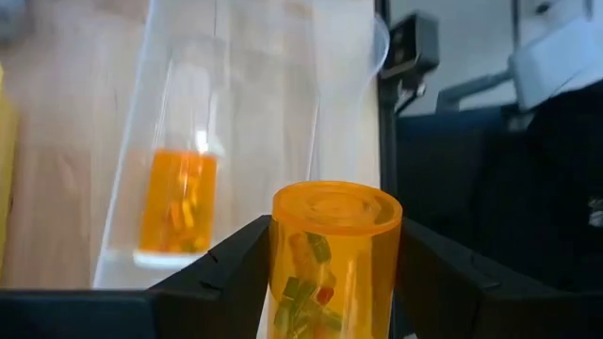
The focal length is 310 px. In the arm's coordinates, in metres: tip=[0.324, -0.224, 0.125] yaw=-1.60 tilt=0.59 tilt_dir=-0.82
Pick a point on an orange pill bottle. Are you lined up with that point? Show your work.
Orange pill bottle: at (332, 254)
Spot straight below the gripper: (240, 206)
Error right in the image ≈ -0.017 m, after correcting for the viewing angle (in raw pixels, the point is right of the landing spot)
Error up in the image ≈ -0.002 m
Image right, in the arm's axes = (cos(yaw), sin(yaw)) = (cos(-1.60), sin(-1.60)) = (-0.029, -1.000)
Image up, in the arm's axes = (-sin(yaw), cos(yaw)) = (1.000, -0.029)
Move = error right * image right + error up * image up = -0.017 * (-0.029, -1.000) + (-0.002) * (1.000, -0.029) = (-0.002, 0.017) m
Goal = tip + move = (0.324, -0.224) + (-0.002, 0.017) = (0.322, -0.207) m
Length of the move = sqrt((-0.002)^2 + 0.017^2) = 0.017 m
Lined up (within 0.02 m)? 0.017 < 0.02, so yes
